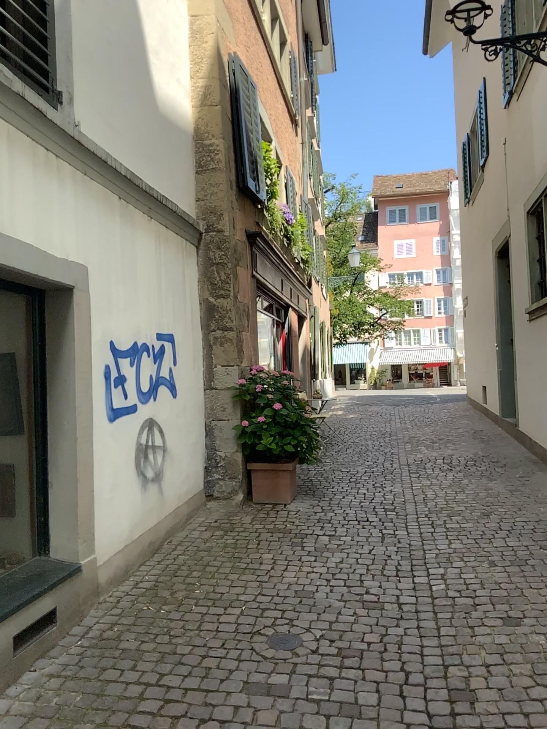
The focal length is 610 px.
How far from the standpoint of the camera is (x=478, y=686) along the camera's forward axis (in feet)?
8.81

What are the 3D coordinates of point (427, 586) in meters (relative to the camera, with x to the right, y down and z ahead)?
(0.96, 1.40, 3.80)

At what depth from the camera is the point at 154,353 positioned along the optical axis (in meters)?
4.69

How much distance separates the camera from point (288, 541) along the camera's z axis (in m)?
4.75

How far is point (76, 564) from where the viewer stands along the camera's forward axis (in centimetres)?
348

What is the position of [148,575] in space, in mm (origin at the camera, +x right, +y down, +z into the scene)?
(-848, 1427, 4066)

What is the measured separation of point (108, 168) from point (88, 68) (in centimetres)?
61

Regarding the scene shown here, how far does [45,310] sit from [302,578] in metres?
2.34

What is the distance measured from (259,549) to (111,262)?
7.72 feet

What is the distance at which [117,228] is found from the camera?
414 cm

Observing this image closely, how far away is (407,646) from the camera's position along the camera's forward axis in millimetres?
3080

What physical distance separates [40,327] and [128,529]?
149cm

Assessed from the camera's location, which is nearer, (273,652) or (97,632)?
(273,652)

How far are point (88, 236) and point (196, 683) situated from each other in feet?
8.36

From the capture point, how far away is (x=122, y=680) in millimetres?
2811

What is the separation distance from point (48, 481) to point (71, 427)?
0.36 m

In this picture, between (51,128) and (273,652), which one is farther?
(51,128)

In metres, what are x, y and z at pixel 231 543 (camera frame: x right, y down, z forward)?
(-0.34, 1.41, 4.70)

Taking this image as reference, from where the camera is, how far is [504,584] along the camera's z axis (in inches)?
147

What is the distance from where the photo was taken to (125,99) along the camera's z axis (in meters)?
4.49
